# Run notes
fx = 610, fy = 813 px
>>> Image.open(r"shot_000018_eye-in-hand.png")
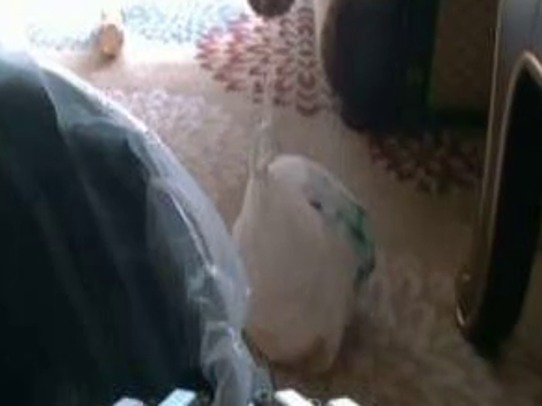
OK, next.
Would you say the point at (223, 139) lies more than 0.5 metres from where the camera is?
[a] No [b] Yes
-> b
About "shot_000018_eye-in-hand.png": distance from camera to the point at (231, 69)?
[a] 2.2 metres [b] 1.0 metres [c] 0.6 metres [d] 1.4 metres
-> d
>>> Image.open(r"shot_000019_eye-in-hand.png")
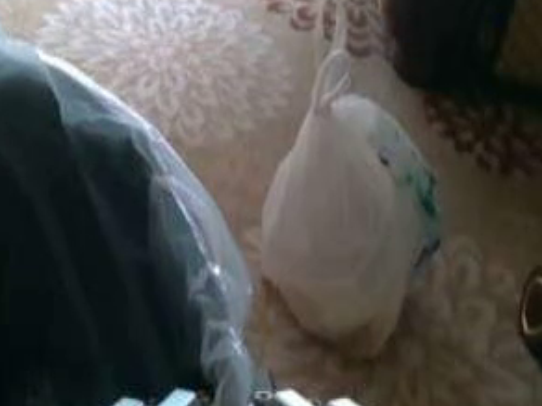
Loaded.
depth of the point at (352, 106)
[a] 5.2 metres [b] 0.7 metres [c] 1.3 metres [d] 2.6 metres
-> b
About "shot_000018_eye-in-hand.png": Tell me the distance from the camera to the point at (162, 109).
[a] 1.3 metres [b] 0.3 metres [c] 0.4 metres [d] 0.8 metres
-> a
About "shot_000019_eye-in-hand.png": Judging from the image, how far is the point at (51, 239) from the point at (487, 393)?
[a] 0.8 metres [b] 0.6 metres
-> b
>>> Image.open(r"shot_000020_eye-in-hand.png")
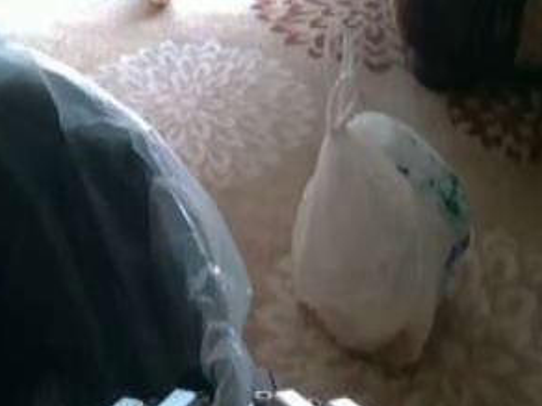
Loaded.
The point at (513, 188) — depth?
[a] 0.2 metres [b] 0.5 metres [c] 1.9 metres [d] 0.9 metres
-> d
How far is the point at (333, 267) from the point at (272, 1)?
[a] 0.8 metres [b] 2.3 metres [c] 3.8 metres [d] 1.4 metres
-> a
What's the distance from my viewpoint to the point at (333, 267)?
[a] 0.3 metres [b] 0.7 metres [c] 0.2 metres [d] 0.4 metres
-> b
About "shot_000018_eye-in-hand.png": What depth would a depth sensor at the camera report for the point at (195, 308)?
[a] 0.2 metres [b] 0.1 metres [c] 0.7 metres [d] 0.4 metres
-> a
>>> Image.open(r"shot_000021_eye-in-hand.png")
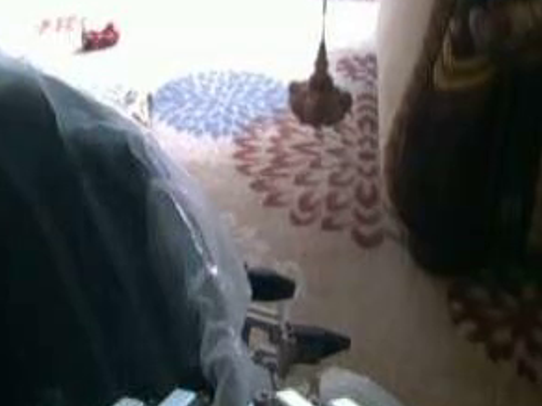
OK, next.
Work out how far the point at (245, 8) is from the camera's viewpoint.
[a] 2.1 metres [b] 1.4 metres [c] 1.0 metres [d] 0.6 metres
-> a
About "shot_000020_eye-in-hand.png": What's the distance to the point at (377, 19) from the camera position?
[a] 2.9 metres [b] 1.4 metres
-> b
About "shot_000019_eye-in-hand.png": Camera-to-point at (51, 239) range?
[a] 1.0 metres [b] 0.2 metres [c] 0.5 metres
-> b
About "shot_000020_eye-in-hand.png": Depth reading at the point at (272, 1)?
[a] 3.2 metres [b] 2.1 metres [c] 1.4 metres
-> c
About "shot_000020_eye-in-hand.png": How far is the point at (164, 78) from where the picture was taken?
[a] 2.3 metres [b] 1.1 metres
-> b
